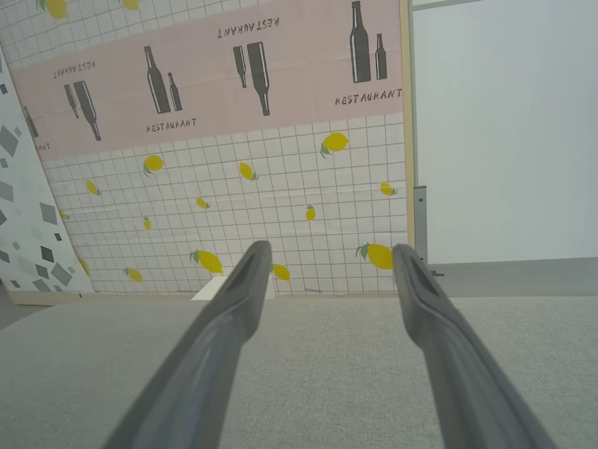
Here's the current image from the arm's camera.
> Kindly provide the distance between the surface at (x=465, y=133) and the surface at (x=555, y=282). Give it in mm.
619 millimeters
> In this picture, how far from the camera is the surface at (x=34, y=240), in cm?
128.5 centimeters
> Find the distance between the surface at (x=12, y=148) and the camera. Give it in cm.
113.9 centimeters
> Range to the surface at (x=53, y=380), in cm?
38.6 centimeters
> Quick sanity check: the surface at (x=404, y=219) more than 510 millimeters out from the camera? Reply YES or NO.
YES
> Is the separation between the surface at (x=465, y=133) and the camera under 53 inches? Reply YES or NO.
YES
